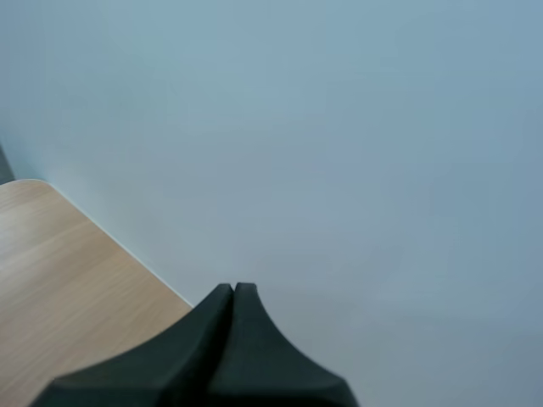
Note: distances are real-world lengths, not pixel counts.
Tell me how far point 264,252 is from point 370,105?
0.540 ft

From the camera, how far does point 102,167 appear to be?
0.391 metres

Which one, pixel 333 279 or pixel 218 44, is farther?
pixel 333 279

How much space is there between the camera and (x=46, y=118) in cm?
41.1

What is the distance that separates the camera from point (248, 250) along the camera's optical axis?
0.309 meters

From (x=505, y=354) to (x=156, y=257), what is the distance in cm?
38.2

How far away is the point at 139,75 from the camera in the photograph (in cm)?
26.4

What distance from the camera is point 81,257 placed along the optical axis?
0.474 m

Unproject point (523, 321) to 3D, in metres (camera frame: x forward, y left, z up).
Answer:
(0.191, -0.147, -0.067)

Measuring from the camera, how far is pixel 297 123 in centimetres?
20.6

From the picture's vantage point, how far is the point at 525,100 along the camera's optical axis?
0.139 m

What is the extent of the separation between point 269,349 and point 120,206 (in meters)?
0.403

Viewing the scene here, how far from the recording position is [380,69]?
0.163m

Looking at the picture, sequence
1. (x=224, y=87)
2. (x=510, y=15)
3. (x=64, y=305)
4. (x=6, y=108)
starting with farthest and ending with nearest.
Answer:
(x=6, y=108) → (x=64, y=305) → (x=224, y=87) → (x=510, y=15)

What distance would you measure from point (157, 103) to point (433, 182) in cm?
21.7

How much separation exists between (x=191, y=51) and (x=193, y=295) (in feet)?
1.028

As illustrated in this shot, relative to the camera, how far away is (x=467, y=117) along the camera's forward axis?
0.153m

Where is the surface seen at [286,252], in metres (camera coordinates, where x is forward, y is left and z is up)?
(0.279, -0.011, -0.038)

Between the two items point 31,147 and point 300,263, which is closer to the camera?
point 300,263

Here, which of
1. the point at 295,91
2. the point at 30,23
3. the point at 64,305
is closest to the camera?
the point at 295,91

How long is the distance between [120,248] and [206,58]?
37.6 cm

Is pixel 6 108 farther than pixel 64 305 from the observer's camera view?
Yes

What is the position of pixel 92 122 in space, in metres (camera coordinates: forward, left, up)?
(0.349, 0.194, 0.090)
